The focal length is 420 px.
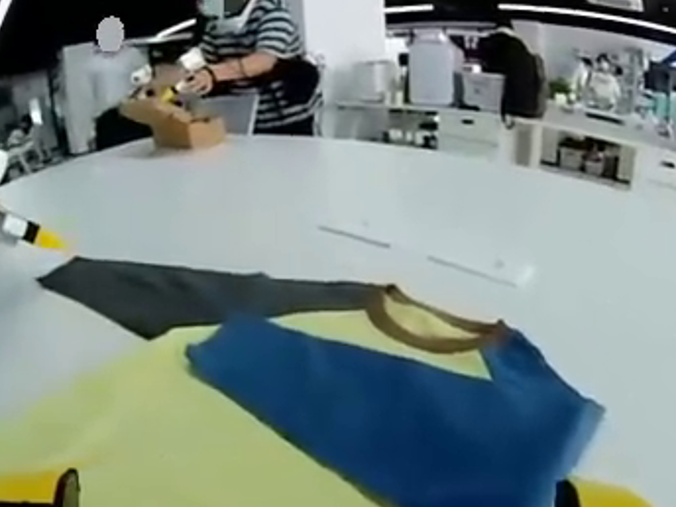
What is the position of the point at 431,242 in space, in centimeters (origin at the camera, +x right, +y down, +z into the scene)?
(12.1, -1.5, 53.0)

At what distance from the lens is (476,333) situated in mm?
342

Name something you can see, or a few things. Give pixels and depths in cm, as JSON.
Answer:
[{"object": "blue sleeve", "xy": [401, 435], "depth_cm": 24.5}, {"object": "white table", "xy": [647, 309], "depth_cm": 36.5}]

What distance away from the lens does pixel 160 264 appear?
49.6 cm

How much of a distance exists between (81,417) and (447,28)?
602.5cm

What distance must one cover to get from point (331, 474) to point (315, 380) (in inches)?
3.30

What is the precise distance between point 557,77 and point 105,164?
5316 millimetres

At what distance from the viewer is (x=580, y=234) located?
0.550 metres

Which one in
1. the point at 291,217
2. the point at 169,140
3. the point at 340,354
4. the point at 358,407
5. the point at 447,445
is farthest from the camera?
the point at 169,140

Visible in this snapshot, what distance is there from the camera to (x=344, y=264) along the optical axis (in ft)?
1.578

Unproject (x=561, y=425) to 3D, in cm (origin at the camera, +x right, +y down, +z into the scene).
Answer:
(15.3, 11.2, 23.5)

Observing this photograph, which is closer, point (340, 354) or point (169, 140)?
point (340, 354)

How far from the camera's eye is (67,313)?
397 mm

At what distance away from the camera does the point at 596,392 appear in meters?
0.270

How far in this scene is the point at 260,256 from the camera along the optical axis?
50.6 cm

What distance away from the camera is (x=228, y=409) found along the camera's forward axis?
10.83 inches

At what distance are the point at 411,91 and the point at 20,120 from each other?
4.218m

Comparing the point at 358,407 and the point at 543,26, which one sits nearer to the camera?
the point at 358,407
